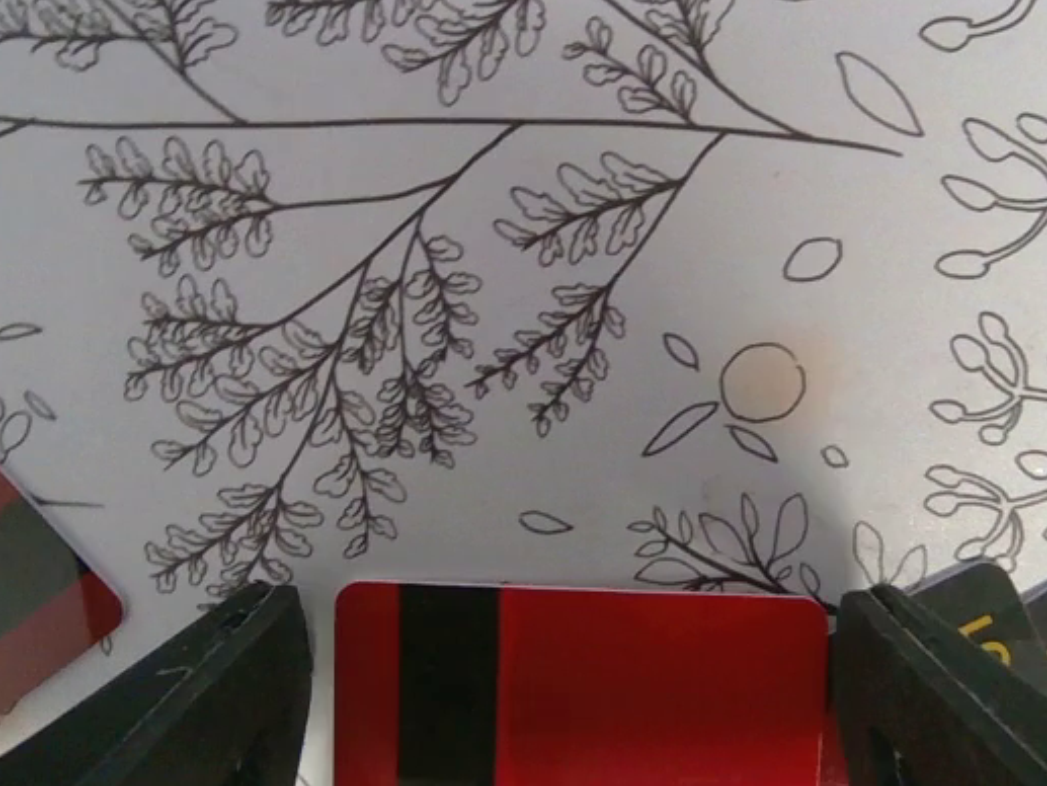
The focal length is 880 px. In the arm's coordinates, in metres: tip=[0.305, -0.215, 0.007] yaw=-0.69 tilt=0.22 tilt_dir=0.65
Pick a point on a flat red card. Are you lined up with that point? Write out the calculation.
Flat red card: at (606, 695)
Where the gripper would land: (573, 630)
Error right in the image ≈ 0.004 m
Error up in the image ≈ -0.007 m
Image right, in the arm's axes = (cos(yaw), sin(yaw)) = (cos(-0.69), sin(-0.69)) = (0.771, -0.637)
Image up, in the arm's axes = (-sin(yaw), cos(yaw)) = (0.637, 0.771)
Move = error right × image right + error up × image up = 0.004 × (0.771, -0.637) + (-0.007) × (0.637, 0.771) = (-0.001, -0.008) m
Target = tip + move = (0.305, -0.215) + (-0.001, -0.008) = (0.304, -0.223) m
Length of the move = √((-0.001)² + (-0.008)²) = 0.008 m
Lined up (within 0.02 m)? 0.008 < 0.02, so yes
